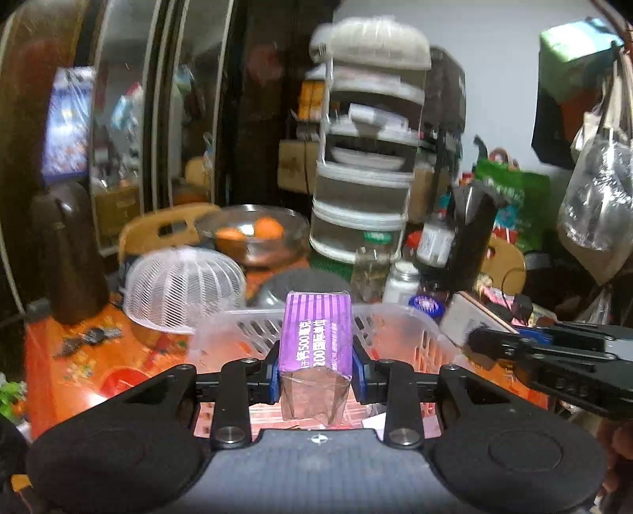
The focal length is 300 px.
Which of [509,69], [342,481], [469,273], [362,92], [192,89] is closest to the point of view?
[342,481]

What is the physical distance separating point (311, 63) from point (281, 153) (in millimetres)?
534

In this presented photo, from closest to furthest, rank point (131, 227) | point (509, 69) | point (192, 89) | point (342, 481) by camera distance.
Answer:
point (342, 481)
point (131, 227)
point (509, 69)
point (192, 89)

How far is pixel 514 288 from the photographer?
81.9cm

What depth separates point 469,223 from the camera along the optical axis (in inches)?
20.45

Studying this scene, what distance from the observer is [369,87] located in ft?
1.623

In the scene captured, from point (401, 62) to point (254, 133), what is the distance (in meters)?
0.904

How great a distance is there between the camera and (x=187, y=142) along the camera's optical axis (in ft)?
6.834

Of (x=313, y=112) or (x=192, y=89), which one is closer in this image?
(x=313, y=112)

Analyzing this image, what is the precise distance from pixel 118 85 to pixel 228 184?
5.546 ft

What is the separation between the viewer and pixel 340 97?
0.536 meters

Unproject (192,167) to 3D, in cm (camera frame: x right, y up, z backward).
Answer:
(-98.9, 88.5, -208.6)

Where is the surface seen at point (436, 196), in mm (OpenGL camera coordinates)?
(467, 318, -1044)

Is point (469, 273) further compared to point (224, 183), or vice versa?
point (224, 183)

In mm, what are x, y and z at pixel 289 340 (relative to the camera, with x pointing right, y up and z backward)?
(-12, -27, -125)

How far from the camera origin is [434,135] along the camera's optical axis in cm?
92.1

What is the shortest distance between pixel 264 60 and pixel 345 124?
0.871 metres

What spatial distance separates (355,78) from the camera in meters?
0.496

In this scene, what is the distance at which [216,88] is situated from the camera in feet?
3.152

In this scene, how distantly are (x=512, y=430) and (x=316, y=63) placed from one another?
163.7 centimetres

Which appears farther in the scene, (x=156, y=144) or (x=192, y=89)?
(x=192, y=89)

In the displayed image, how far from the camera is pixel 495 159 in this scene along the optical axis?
1.056m

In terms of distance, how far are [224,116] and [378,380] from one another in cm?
125.5
